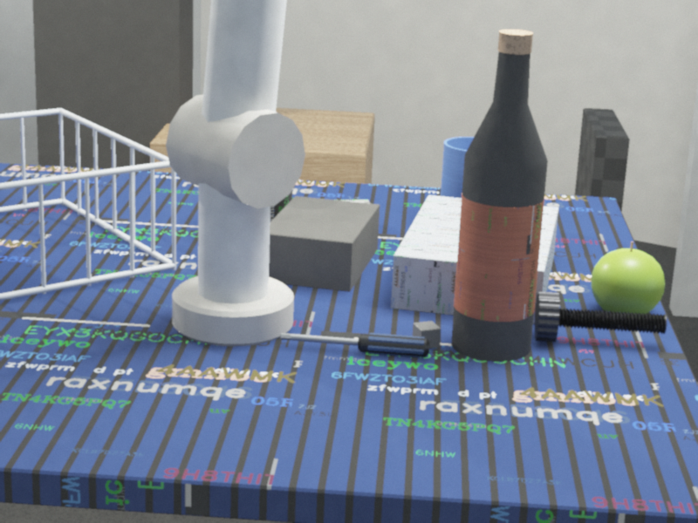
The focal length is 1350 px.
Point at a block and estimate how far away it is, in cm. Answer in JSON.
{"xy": [427, 332], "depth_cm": 127.2}
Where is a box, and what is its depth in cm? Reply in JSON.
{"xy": [323, 242], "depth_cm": 140.7}
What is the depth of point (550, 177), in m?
4.47
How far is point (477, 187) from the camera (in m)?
1.21
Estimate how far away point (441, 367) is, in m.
1.24
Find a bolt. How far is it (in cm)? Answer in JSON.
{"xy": [592, 320], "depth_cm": 129.6}
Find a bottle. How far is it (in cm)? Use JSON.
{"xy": [501, 217], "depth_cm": 121.1}
